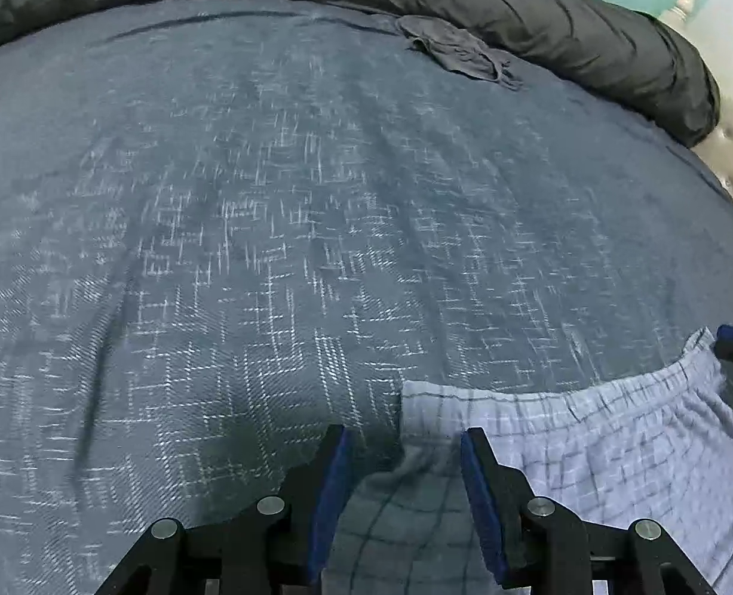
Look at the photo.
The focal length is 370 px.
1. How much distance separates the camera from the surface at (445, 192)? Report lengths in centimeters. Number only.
22.6
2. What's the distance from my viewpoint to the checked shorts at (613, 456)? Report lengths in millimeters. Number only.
142
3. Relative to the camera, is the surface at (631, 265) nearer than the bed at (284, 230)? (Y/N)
N
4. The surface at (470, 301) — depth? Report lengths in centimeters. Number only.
18.0
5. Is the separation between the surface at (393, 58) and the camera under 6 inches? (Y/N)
N
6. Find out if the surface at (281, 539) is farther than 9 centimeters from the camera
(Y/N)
N
